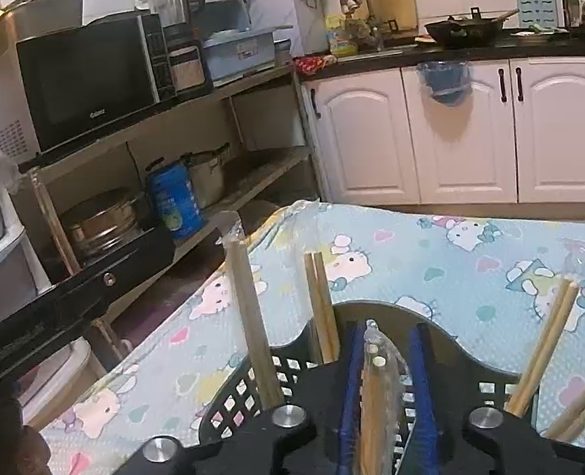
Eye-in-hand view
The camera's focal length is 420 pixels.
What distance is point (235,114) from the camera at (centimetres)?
186.5
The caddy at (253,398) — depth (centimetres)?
26.1
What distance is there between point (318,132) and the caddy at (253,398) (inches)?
61.9
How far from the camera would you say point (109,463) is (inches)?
13.4
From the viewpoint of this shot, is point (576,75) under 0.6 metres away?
no
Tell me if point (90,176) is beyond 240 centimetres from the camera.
no
